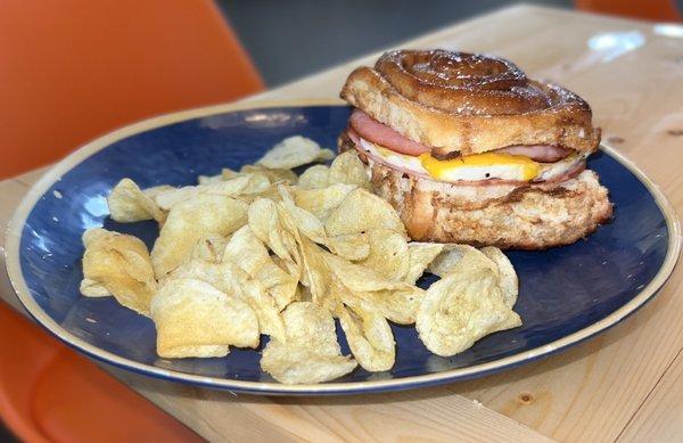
(1) Camera-to-cinnamon roll top bun at (468, 103) range in centimeters?
Solution: Approx. 50.9 cm.
(2) What's the z-distance of the fried egg from the camera in centimeters?
Solution: Approx. 51.2 cm.
(3) please estimate depth for the pile of potato chips
Use centimeters.
Solution: Approx. 46.8 cm.
(4) Out of the point at (121, 163) and the point at (428, 336), which one is the farther away?
Solution: The point at (121, 163).
(5) What is the Euclidean distance between the cinnamon roll top bun at (468, 103) and the pile of potato chips at (293, 270) in centimeters?
Solution: Approx. 10.5 cm.
(6) Quick one: depth of the cinnamon roll sandwich in centimeters?
Solution: Approx. 50.5 cm.
